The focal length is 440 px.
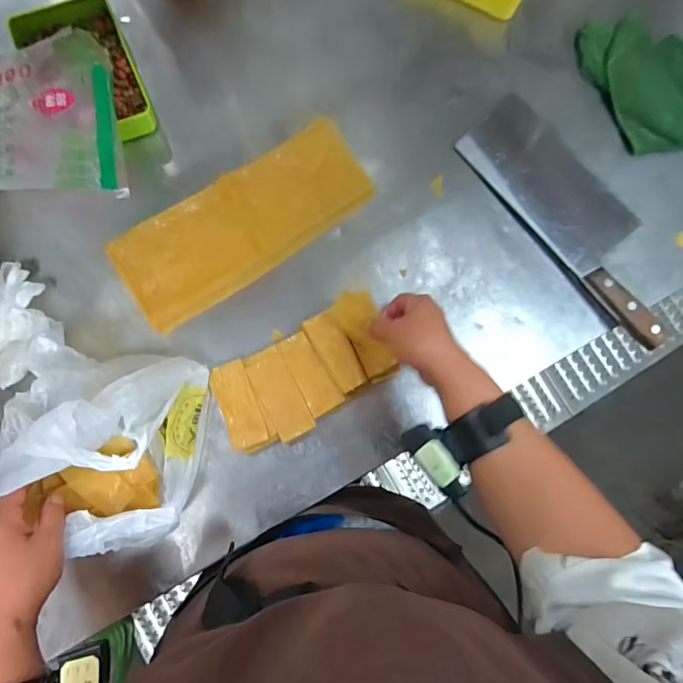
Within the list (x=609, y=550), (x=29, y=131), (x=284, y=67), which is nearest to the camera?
(x=609, y=550)

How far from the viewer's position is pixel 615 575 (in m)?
0.283

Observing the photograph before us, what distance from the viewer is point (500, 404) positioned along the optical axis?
37.2cm

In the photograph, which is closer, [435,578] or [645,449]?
[435,578]

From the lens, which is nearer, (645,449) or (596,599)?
(596,599)

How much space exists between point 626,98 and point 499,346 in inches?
14.92

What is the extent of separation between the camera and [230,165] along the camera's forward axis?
1.817 ft

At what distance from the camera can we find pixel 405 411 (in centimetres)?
51.4

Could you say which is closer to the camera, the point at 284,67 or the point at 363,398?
the point at 363,398

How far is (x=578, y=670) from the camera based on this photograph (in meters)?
0.225

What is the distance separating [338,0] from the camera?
605mm

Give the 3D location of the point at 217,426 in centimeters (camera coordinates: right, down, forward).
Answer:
(-14.0, 9.8, 48.5)

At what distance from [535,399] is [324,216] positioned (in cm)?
111.1

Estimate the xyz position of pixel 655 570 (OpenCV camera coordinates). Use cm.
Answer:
(20.5, 15.2, 29.1)

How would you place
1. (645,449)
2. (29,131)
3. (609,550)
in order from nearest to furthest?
(609,550), (29,131), (645,449)

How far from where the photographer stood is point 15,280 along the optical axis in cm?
45.8

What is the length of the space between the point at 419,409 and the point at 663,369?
118.6 cm

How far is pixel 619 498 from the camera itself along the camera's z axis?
1409mm

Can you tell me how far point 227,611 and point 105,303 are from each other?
37.5cm

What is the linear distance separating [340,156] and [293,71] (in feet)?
0.444

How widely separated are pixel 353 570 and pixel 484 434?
0.495ft

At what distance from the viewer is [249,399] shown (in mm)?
476

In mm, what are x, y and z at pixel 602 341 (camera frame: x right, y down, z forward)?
(851, 9, 1506)
